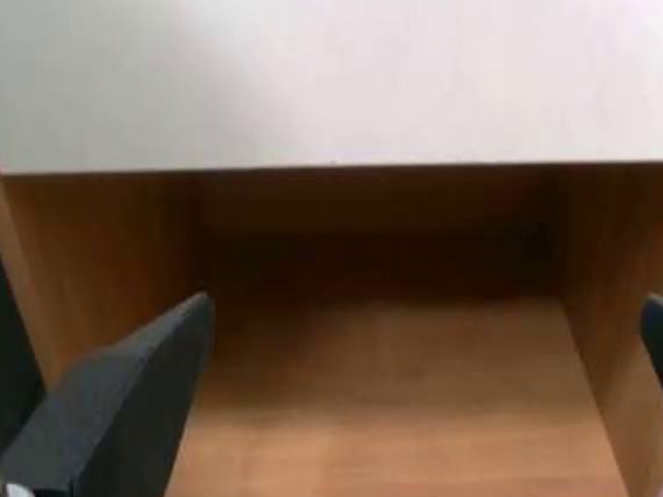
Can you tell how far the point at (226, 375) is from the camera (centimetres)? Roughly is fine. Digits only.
50

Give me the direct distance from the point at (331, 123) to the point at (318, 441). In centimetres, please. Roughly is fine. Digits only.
24

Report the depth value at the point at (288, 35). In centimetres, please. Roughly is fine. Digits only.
25

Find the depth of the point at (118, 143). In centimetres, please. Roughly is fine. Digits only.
27

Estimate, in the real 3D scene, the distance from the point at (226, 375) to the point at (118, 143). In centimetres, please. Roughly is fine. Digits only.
25

